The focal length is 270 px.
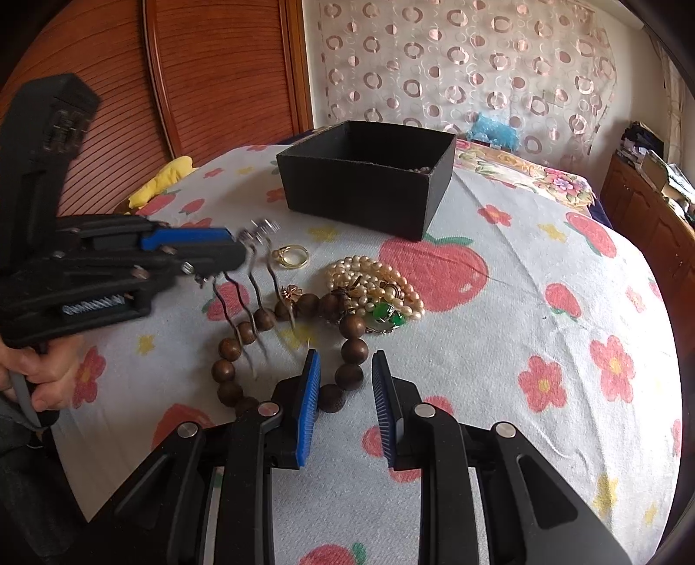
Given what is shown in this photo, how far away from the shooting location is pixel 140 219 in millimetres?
130

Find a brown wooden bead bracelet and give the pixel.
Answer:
[352,348]

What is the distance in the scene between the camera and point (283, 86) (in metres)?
1.00

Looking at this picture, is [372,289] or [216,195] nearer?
[372,289]

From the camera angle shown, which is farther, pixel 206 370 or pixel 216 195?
pixel 216 195

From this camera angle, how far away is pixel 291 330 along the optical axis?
0.15 meters

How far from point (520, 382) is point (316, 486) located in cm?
11.6

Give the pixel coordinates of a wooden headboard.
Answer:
[217, 78]

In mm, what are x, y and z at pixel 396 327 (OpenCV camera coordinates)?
(28, 20, 148)

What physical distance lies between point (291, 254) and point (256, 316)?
0.06 m

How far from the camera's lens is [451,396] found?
119mm

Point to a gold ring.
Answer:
(292, 257)

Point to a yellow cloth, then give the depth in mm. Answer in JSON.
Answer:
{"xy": [160, 182], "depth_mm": 503}

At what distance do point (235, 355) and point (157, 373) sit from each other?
0.06 metres

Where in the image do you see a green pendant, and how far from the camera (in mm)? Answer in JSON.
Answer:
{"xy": [386, 315], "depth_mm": 142}

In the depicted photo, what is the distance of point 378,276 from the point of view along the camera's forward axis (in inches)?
6.62

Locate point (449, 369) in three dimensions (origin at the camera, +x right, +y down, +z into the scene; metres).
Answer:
(0.054, 0.040, 0.129)

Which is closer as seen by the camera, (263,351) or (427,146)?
(263,351)

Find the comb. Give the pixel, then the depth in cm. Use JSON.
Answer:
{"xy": [256, 287], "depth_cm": 17.7}

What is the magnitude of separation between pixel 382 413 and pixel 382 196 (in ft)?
0.48

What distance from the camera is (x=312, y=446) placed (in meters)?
0.11

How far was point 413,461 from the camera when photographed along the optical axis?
0.07 meters

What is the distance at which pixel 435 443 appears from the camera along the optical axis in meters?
0.06
